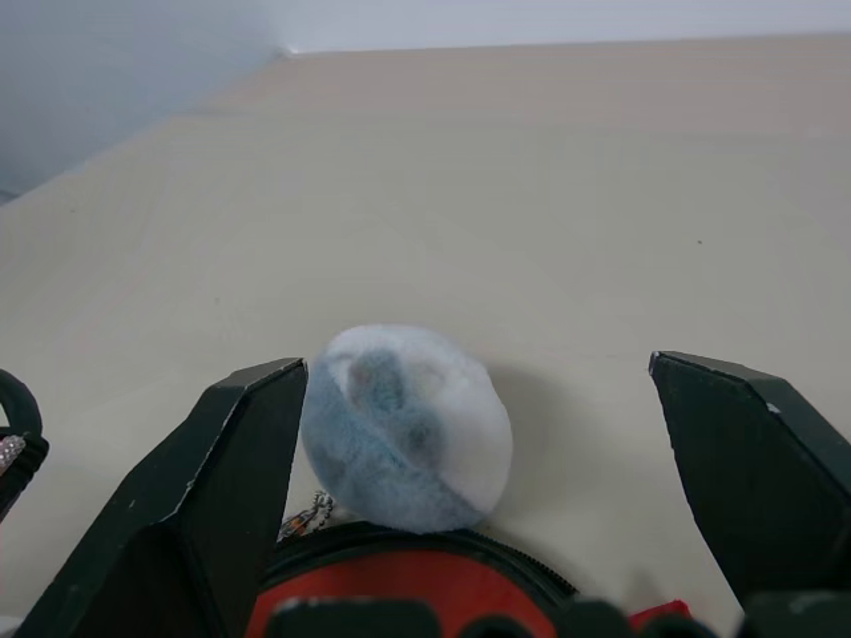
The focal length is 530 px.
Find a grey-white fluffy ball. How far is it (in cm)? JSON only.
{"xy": [406, 425], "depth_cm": 15.3}
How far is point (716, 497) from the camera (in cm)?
8.0
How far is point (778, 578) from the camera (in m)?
0.067
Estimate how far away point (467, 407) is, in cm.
16.4
